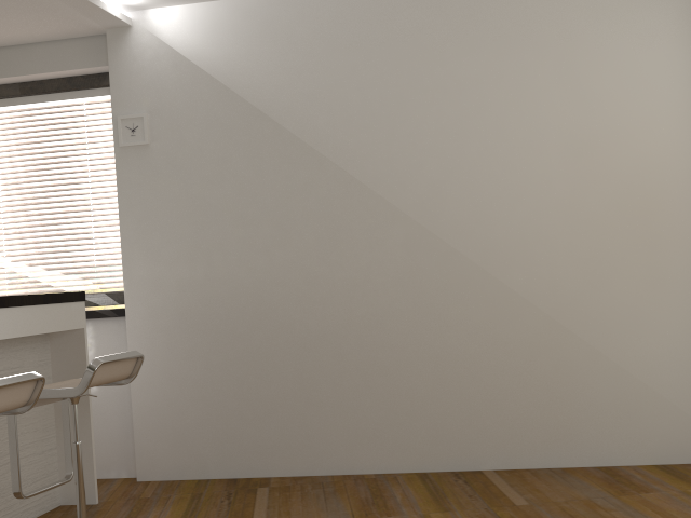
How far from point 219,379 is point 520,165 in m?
2.09

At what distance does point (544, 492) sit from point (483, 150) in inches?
72.7

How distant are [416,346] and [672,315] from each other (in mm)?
1376

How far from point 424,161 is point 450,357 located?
43.1 inches

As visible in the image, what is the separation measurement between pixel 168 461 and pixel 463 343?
6.09 ft

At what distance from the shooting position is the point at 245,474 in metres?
5.49

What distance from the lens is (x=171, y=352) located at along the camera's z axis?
5590 mm

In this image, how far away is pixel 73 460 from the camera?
161 inches

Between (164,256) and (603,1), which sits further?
(164,256)

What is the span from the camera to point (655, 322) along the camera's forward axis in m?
5.04

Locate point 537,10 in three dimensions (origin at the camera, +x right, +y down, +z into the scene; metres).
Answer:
(1.04, -1.35, 5.18)

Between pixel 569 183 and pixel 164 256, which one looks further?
pixel 164 256

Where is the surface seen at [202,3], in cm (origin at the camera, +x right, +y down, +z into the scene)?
(-82, -147, 556)

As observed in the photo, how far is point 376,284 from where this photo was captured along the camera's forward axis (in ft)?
17.5

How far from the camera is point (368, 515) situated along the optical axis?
14.5ft

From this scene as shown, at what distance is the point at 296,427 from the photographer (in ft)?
17.8

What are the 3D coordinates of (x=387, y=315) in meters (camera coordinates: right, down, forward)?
(0.23, 0.32, 5.34)

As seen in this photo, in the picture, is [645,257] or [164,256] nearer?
[645,257]

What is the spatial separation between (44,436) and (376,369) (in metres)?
1.80

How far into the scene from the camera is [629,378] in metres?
5.07

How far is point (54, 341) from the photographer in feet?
16.9
